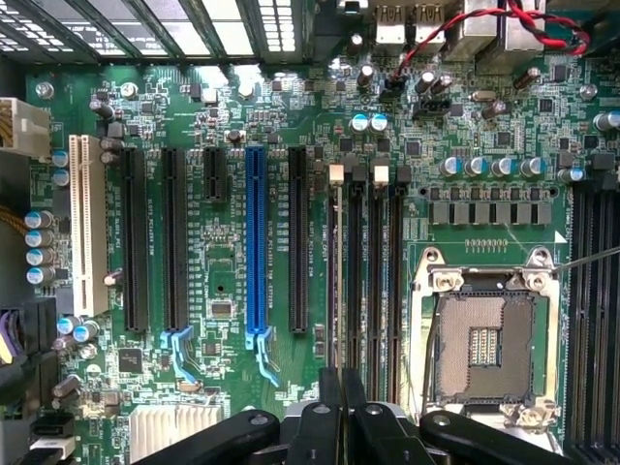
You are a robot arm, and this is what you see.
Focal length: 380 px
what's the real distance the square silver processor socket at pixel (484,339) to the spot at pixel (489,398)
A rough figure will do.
about 3 centimeters
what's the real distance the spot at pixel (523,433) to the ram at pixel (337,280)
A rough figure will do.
about 12 centimeters
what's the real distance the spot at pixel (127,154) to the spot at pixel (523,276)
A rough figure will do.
about 21 centimeters
